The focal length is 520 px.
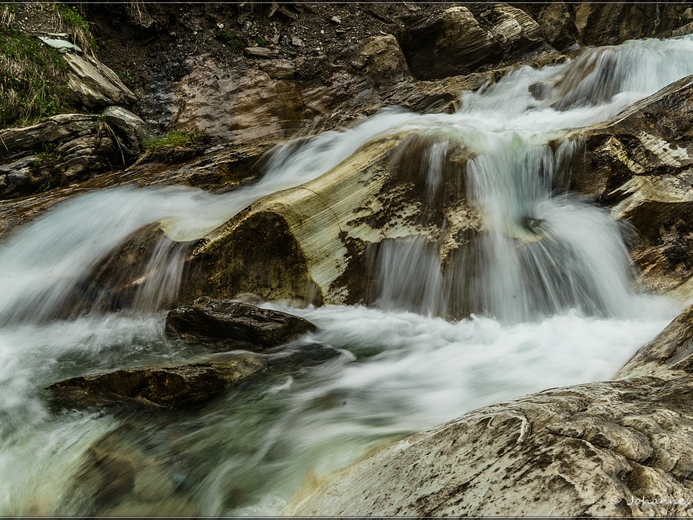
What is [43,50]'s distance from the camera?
845 cm

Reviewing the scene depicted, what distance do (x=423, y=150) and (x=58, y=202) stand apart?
4709 millimetres

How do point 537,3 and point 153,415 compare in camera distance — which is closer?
point 153,415

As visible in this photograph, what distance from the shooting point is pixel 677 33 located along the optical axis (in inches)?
485

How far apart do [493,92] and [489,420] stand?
786 cm

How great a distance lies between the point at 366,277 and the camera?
568cm

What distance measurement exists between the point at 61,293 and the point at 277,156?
132 inches

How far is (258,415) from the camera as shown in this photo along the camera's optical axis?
4.01 m

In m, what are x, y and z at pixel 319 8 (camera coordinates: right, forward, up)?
(-0.59, 11.72, 5.67)

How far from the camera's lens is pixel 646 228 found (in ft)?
17.3

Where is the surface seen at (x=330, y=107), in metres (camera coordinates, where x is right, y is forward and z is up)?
(-0.31, 9.99, 2.94)

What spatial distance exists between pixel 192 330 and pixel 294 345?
0.99 metres

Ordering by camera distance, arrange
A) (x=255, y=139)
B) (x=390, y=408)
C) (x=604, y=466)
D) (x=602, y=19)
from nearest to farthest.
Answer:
(x=604, y=466)
(x=390, y=408)
(x=255, y=139)
(x=602, y=19)

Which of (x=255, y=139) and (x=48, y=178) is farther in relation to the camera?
(x=255, y=139)

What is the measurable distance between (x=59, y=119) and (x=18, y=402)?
5.00m

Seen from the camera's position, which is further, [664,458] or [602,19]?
[602,19]

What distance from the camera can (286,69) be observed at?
10154 millimetres

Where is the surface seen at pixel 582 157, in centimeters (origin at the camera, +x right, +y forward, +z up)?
(265, 576, 115)

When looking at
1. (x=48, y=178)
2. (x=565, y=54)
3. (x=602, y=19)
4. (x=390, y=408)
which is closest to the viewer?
(x=390, y=408)

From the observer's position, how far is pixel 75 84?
8493 mm

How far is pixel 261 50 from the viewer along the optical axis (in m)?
10.6

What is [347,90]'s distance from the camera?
10175 mm

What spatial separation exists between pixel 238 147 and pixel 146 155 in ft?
4.51
